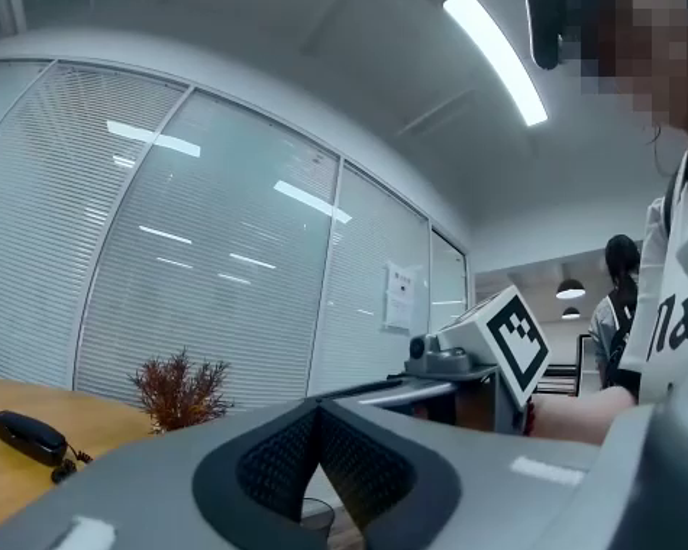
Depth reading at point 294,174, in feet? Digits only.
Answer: 4.1
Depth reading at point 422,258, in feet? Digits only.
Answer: 6.2
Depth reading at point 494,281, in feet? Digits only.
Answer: 8.2
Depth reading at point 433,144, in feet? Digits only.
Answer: 8.1
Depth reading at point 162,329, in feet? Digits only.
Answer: 2.3
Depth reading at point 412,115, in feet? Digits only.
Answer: 6.9
